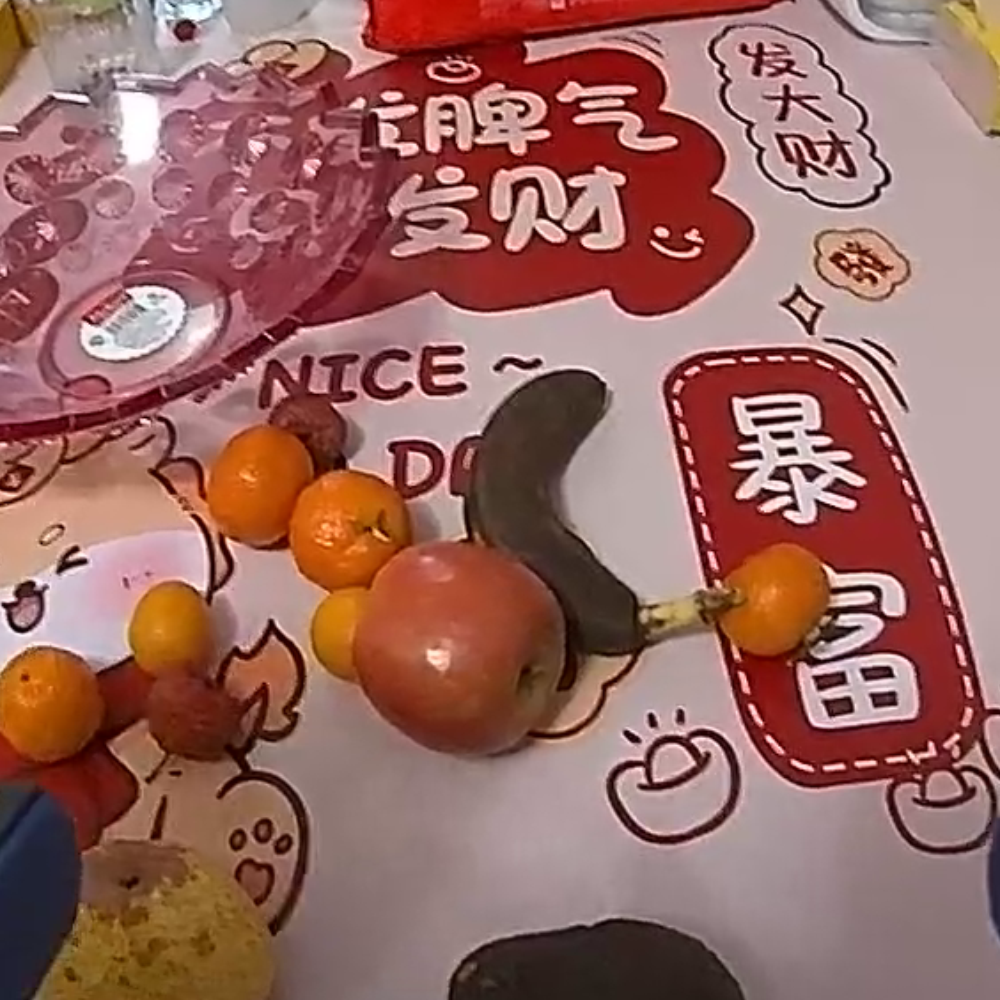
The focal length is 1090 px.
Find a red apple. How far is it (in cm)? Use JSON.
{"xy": [458, 637], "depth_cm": 31.7}
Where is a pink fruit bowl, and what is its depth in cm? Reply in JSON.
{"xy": [123, 245], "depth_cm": 53.5}
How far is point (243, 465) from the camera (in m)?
0.387
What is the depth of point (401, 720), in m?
0.324
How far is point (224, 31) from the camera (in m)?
0.714
